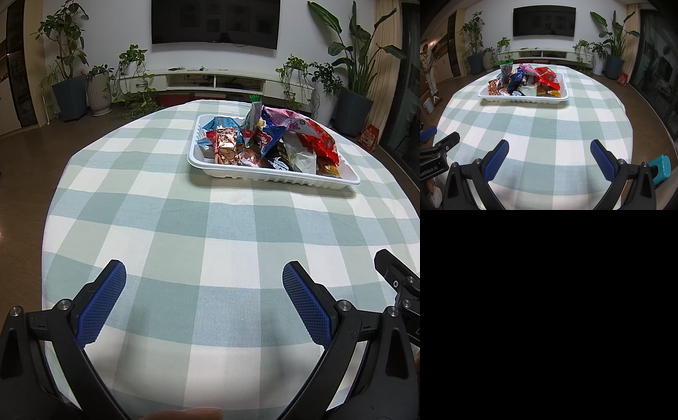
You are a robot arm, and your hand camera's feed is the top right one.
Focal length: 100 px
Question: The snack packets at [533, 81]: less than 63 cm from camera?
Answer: Yep

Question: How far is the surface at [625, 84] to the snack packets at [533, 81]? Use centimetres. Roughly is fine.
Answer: About 219 cm

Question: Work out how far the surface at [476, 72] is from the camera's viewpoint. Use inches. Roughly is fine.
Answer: About 71 in

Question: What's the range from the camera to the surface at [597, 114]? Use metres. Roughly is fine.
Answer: About 0.24 m

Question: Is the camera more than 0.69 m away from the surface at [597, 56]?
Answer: Yep

